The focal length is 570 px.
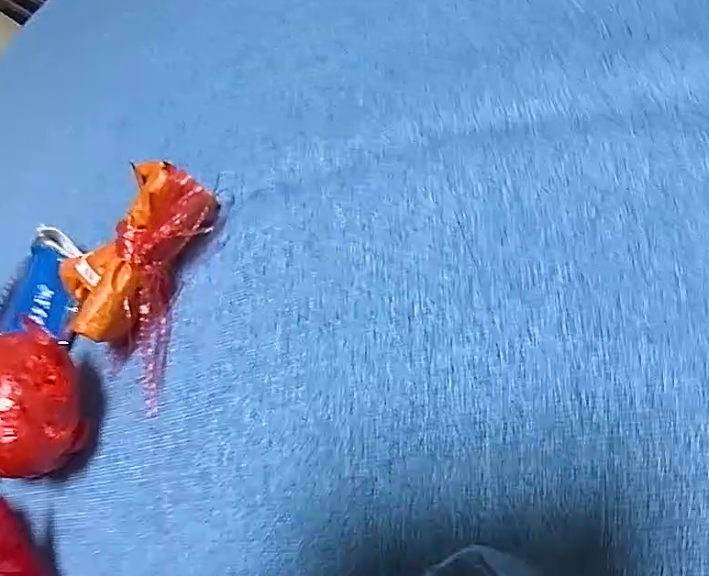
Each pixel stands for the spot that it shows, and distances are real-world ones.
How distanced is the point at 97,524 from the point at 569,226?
151 millimetres

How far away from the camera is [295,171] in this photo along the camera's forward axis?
0.156 meters

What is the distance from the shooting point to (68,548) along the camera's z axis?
148mm

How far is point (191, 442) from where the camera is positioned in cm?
13.8

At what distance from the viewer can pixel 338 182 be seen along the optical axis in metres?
0.146

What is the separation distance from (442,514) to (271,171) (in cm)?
10.6

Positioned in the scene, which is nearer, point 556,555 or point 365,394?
point 556,555

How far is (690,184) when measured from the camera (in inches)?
4.07

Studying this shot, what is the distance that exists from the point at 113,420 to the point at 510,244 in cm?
12.3

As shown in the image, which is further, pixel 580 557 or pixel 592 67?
pixel 592 67

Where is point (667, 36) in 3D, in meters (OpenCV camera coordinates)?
(0.078, -0.071, 0.120)

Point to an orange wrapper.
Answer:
(135,264)

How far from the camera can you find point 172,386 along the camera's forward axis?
14.8 cm

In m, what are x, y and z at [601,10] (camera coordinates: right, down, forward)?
(0.066, -0.081, 0.132)

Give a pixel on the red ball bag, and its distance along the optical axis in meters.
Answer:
[13,402], 0.150 meters

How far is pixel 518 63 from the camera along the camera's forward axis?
13.6 centimetres

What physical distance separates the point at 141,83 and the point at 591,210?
0.201m

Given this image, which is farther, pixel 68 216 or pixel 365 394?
pixel 68 216

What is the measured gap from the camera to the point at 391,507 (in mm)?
107
